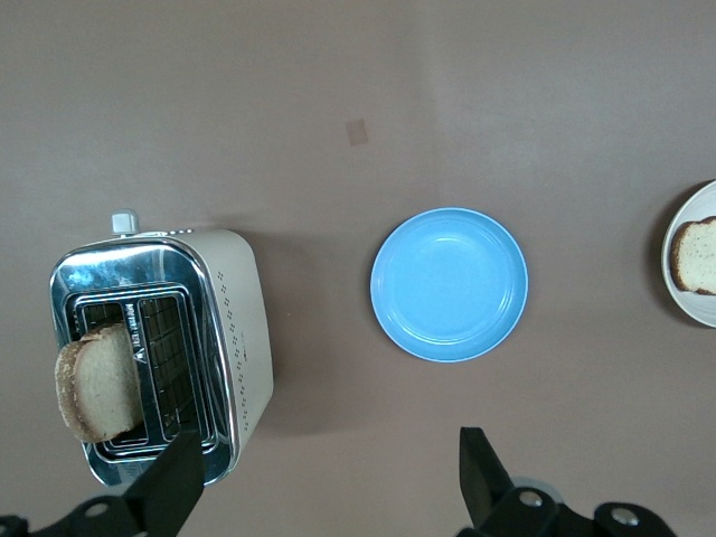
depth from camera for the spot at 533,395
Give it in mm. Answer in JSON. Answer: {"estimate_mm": 591}
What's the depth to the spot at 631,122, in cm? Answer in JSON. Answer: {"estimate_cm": 54.0}
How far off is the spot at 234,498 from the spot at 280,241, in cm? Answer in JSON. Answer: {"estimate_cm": 37.7}
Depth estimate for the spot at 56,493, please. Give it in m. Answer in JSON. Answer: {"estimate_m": 0.618}
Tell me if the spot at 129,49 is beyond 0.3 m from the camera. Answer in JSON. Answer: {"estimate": true}
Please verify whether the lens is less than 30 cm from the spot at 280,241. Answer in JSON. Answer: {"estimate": false}
